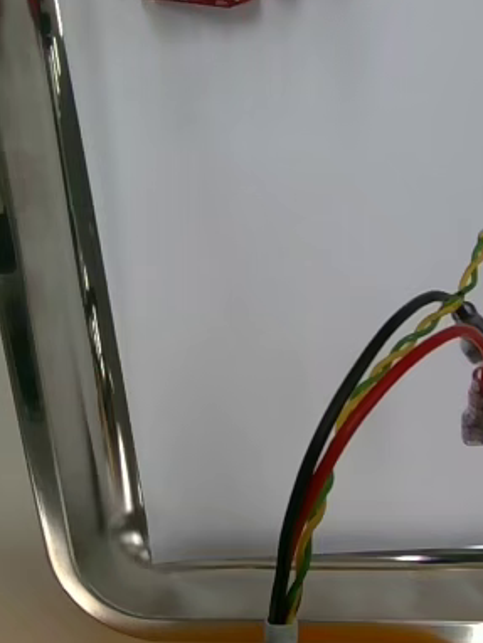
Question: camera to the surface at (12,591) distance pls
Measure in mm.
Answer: Around 288mm.

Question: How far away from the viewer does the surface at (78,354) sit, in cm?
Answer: Around 24.3cm.

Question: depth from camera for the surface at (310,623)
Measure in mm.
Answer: Around 232mm.

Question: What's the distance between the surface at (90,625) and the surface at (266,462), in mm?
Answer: Around 115mm.

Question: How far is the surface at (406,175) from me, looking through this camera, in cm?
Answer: Around 21.7cm.

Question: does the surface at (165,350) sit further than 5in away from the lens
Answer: Yes.

